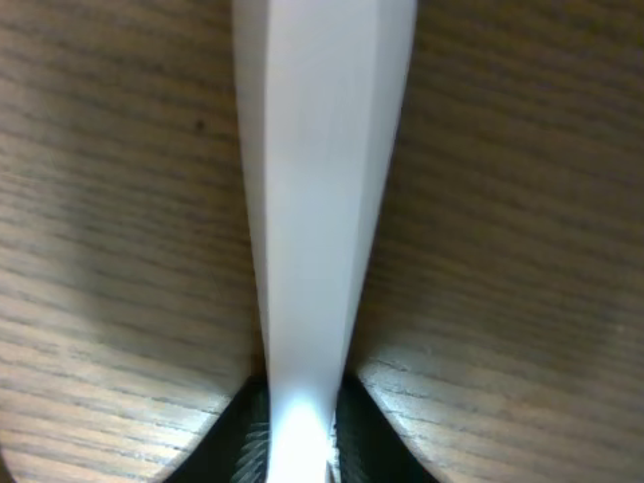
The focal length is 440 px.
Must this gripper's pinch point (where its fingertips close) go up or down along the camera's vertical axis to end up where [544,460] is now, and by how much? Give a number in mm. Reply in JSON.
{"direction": "down", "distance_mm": 19}

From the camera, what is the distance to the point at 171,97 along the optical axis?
0.244 ft

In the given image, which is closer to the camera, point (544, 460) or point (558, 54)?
point (558, 54)

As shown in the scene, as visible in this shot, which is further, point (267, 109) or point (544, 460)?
point (544, 460)

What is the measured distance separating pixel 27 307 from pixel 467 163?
9.2 cm

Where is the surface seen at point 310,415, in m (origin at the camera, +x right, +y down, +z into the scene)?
(-0.002, 0.035, 0.088)

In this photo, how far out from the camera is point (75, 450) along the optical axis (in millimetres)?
99

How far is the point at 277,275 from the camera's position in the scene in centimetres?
7.8

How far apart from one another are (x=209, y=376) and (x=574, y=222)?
8.1cm

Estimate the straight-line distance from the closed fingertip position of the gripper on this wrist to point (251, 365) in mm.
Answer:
11

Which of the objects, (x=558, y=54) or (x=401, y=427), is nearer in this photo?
(x=558, y=54)

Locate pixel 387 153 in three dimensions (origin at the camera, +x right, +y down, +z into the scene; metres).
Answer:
(0.011, -0.015, 0.076)

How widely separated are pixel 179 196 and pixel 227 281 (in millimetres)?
19

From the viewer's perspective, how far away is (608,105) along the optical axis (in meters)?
0.079

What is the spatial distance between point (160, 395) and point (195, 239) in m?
0.038

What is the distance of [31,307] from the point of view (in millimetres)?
86

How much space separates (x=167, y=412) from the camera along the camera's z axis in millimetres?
96

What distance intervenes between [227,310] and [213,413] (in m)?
0.026

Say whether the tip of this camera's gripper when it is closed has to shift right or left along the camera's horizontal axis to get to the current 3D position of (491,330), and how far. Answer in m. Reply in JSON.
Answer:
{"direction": "right", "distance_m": 0.042}

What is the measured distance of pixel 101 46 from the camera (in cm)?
7.1

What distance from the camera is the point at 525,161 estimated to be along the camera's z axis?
82 mm

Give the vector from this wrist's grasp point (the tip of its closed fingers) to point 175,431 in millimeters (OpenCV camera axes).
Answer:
(-27, 10, 3)

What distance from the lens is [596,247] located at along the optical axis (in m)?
0.089

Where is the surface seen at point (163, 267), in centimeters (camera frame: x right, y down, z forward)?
(-3.2, 0.5, 8.5)
